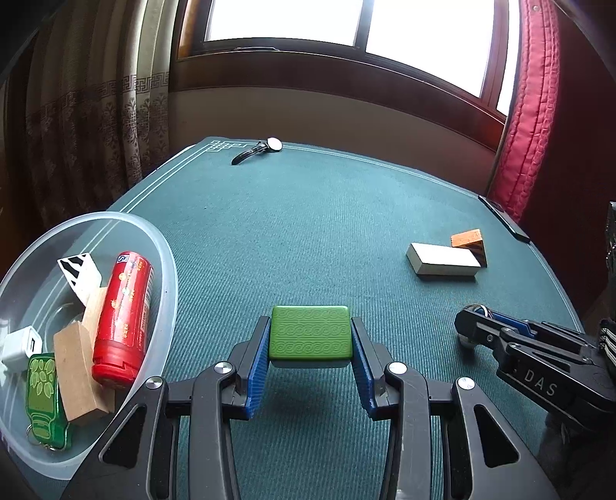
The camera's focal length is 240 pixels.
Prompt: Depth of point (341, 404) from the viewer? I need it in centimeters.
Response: I'd estimate 11.8 cm.

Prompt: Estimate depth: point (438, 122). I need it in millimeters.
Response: Looks like 531 mm.

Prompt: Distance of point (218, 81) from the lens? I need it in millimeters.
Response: About 498 mm.

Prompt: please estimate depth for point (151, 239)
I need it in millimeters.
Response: Around 145 mm.

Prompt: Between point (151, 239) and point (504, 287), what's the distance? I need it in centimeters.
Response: It's about 37.3 cm.

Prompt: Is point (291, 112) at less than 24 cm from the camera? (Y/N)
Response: N

